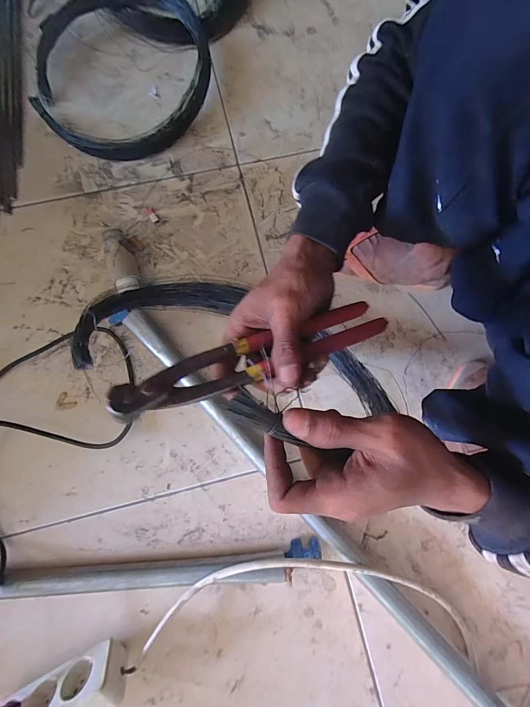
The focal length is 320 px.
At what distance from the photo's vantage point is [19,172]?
19.58 inches

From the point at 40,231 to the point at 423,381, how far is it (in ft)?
2.093

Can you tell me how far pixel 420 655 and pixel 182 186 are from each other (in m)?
0.770

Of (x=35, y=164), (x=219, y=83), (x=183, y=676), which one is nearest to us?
(x=183, y=676)

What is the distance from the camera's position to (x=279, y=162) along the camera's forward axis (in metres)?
0.558

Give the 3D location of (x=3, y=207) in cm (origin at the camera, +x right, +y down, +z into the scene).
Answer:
(-40.2, -22.4, 49.5)

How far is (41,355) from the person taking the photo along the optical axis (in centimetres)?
47.0

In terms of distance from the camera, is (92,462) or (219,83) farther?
(219,83)

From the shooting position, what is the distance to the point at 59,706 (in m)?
0.354

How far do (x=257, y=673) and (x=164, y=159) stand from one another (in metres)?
0.765

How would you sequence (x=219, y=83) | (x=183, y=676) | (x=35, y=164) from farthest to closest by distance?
(x=219, y=83)
(x=35, y=164)
(x=183, y=676)

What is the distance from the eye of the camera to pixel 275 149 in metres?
0.565

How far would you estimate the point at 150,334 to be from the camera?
1.534ft

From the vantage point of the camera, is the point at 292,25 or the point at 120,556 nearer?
the point at 120,556

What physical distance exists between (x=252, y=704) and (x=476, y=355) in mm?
582

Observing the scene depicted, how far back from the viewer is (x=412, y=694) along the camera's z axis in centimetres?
42.7

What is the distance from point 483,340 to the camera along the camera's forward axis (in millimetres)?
518

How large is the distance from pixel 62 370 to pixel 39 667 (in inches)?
14.66

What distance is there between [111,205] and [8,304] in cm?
21.5

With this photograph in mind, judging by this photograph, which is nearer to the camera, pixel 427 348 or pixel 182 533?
pixel 182 533

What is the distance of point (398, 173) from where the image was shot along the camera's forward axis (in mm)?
254

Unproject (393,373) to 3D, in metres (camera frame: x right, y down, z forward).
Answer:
(0.201, 0.032, 0.504)

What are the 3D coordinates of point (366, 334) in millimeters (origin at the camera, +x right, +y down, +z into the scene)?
(86, -16, 274)
